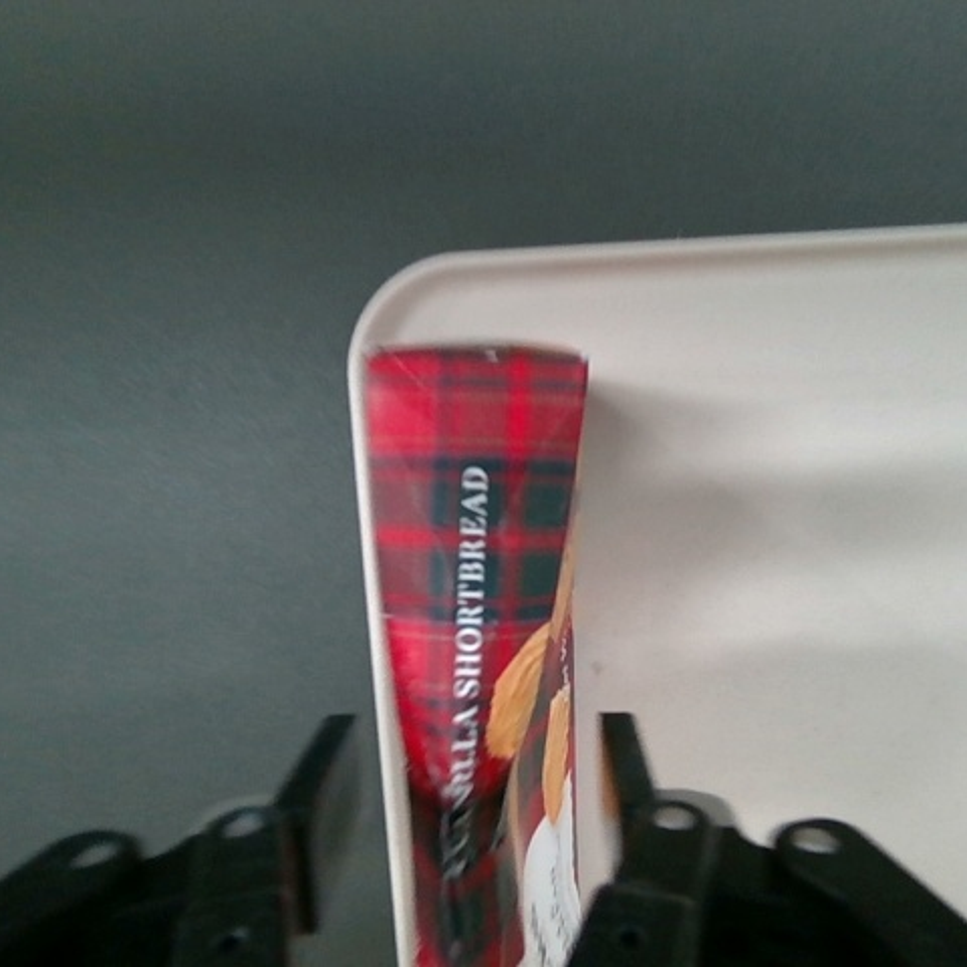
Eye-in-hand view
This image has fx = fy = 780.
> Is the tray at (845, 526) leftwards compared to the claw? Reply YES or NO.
NO.
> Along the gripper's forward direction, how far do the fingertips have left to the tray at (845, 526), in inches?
About 3.5in.
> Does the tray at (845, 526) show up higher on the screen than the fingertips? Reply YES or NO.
YES.
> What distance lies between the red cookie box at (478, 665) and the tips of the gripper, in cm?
About 3.5cm.
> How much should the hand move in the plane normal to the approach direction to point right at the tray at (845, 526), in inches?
Right 4.4in; up 1.1in.
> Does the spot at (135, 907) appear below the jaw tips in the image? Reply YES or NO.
YES.
